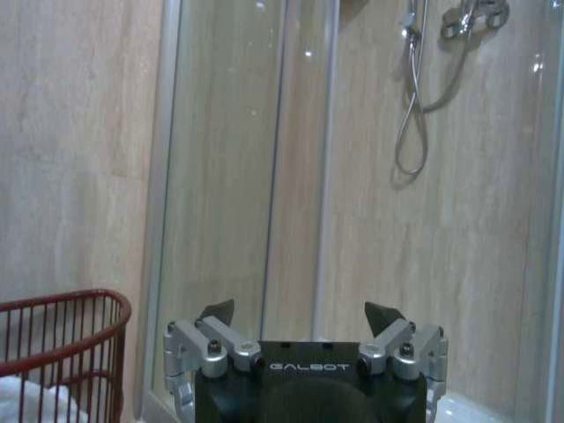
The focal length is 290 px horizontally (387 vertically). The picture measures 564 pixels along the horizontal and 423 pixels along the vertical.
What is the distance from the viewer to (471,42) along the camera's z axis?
1.109 m

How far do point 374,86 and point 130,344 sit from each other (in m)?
1.202

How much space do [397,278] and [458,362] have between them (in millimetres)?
302

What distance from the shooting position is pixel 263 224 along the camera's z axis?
55.2 cm

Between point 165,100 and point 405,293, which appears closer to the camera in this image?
point 165,100

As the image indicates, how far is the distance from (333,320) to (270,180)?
91.5 centimetres

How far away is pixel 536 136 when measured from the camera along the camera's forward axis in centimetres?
97.2

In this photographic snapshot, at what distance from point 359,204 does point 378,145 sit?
213 millimetres

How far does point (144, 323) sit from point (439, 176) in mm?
1092

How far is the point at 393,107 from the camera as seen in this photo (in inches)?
49.46

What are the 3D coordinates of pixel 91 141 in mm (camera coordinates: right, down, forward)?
(-442, -124, 644)

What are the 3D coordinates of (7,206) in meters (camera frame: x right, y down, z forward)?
(-0.532, -0.011, 0.544)

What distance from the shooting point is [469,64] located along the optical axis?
1.108 m

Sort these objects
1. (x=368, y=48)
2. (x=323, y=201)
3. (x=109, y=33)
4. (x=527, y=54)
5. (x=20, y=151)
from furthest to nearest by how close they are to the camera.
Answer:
(x=368, y=48) > (x=527, y=54) > (x=109, y=33) > (x=20, y=151) > (x=323, y=201)

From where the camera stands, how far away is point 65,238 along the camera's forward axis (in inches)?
24.19

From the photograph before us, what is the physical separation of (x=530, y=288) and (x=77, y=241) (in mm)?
1291

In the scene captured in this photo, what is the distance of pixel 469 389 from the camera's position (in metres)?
1.014

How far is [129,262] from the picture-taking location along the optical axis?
0.717 metres

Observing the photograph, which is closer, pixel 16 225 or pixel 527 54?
pixel 16 225

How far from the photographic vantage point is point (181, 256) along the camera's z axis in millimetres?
700

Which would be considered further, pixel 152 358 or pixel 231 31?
pixel 152 358

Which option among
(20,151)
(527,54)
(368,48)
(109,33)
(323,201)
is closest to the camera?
(323,201)

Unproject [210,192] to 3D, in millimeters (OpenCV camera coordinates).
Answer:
(-175, -38, 654)
